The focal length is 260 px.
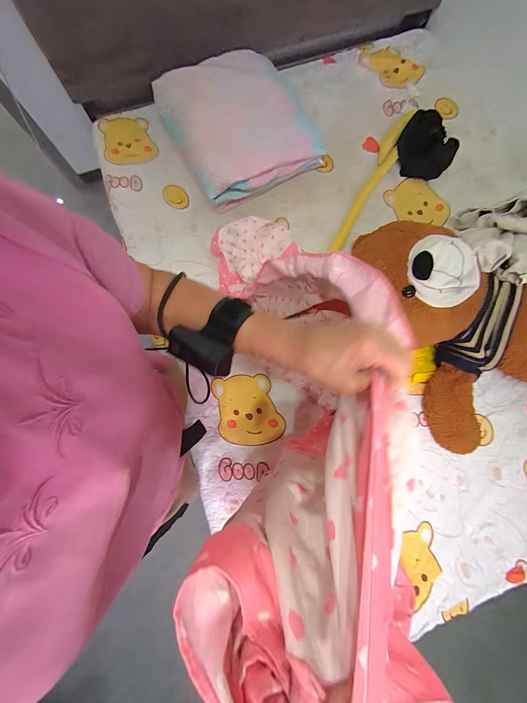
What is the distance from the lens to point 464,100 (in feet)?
3.301

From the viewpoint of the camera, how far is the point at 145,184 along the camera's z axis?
992 millimetres

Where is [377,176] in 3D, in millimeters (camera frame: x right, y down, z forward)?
(442, -682, 1012)

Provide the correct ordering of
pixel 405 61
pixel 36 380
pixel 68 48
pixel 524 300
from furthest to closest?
1. pixel 405 61
2. pixel 68 48
3. pixel 524 300
4. pixel 36 380

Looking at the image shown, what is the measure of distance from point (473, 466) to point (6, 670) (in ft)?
3.478

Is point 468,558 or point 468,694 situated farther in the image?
point 468,694

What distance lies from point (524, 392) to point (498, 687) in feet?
4.298

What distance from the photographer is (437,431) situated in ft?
2.681

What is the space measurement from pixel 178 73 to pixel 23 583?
131.6 cm

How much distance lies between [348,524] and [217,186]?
1002 mm

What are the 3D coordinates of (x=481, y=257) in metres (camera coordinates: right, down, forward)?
(0.614, -0.264, 0.730)

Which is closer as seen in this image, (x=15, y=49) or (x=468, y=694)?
(x=15, y=49)

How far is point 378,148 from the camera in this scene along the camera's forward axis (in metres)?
1.037

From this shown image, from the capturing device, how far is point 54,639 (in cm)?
16.2

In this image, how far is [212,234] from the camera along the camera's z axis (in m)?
0.916

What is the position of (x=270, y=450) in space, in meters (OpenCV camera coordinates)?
(0.022, 0.311, 0.819)

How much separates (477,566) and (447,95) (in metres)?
1.656

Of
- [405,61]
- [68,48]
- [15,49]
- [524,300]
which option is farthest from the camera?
[405,61]

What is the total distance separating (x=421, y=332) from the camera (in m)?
0.738

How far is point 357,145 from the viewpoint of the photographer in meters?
1.067

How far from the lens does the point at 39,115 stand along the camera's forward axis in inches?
39.51

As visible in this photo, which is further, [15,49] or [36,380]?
[15,49]

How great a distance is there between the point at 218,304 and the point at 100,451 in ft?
0.550
